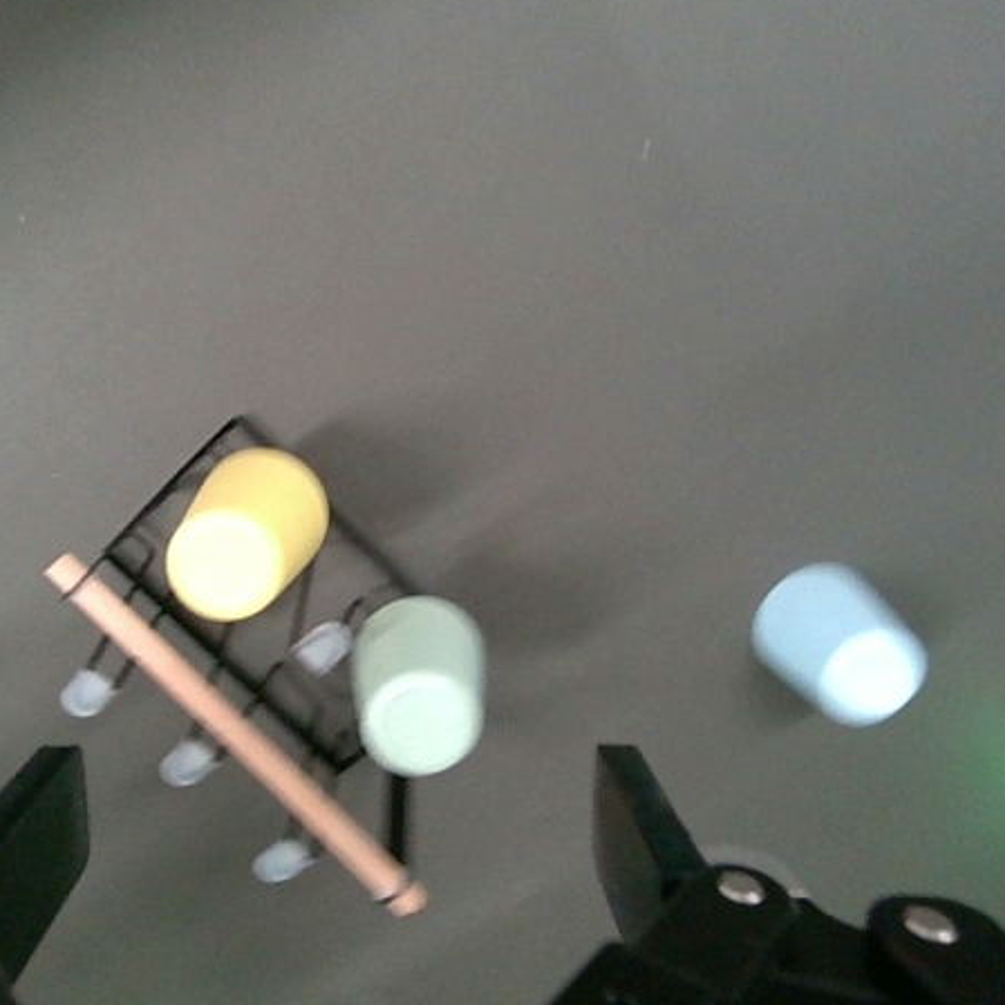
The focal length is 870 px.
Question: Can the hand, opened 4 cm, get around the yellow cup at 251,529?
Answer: no

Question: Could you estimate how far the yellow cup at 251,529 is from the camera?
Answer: Estimated at 16.4 in.

